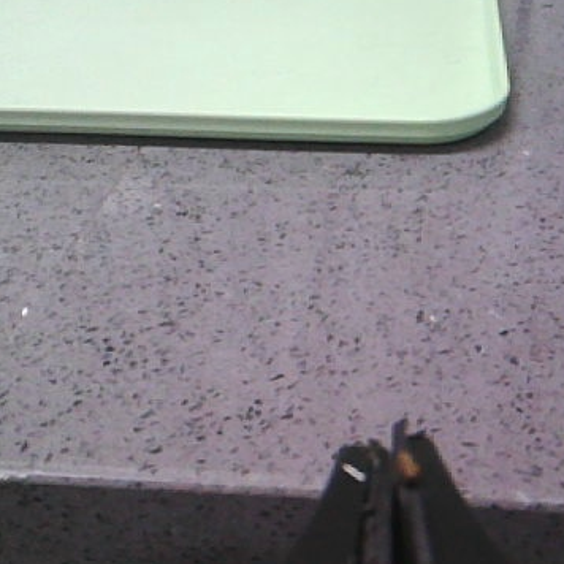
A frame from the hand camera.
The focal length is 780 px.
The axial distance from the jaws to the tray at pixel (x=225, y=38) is 306 mm.
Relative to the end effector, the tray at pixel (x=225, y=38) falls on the left.
